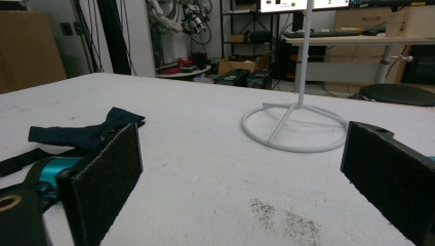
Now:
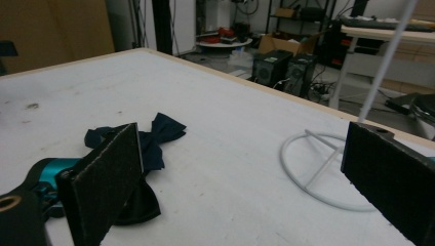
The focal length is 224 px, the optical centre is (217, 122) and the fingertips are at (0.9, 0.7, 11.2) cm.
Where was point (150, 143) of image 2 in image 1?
[104, 128]
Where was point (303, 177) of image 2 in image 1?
[265, 137]
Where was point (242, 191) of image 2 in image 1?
[206, 156]
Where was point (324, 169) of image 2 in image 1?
[284, 128]
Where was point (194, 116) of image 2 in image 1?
[152, 110]
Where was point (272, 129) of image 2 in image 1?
[231, 109]
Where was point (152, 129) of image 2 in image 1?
[106, 119]
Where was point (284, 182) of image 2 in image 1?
[248, 143]
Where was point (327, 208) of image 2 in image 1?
[291, 154]
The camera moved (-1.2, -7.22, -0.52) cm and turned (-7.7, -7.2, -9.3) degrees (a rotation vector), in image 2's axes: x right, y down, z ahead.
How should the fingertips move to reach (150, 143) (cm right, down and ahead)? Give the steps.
In image 1: (104, 128)
Lens distortion: small
Corrected for the turn = (104, 128) rotated by (7.7, 7.2, 9.3) degrees = (139, 83)
Disparity in y = 83 − 143 = -60 px
Pixels from centre = 83 − 122 = -39 px
Depth = (focal length × move down − pixels from centre × move ahead) / disparity = (224 × (-7.22) − (-39) × (-0.52)) / (-60) = (-1617.28 − 20.28) / (-60) = -1637.56 / (-60) = 27.3 cm
Right of the camera = (x − centre x) × depth / focal length = (150 − 217) × 27.3 / 224 = -8.2 cm
Down from the camera = (y − centre y) × depth / focal length = (143 − 122) × 27.3 / 224 = 2.6 cm
Offset = (right, down, depth) − fingertips = (-8.2, 2.6, 27.3) − (0.9, 0.7, 11.2) = (-9.1, 1.9, 16.1) cm
Between the fingers? no
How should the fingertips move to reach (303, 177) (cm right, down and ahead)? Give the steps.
In image 1: (265, 137)
Lens distortion: small
Corrected for the turn = (265, 137) rotated by (7.7, 7.2, 9.3) degrees = (294, 117)
Disparity in y = 117 − 177 = -60 px
Pixels from centre = 117 − 122 = -5 px
Depth = (focal length × move down − pixels from centre × move ahead) / disparity = (224 × (-7.22) − (-5) × (-0.52)) / (-60) = (-1617.28 − 2.6) / (-60) = -1619.88 / (-60) = 27.0 cm
Right of the camera = (x − centre x) × depth / focal length = (303 − 217) × 27.0 / 224 = 10.4 cm
Down from the camera = (y − centre y) × depth / focal length = (177 − 122) × 27.0 / 224 = 6.6 cm
Offset = (right, down, depth) − fingertips = (10.4, 6.6, 27.0) − (0.9, 0.7, 11.2) = (9.5, 5.9, 15.8) cm
Between the fingers? no
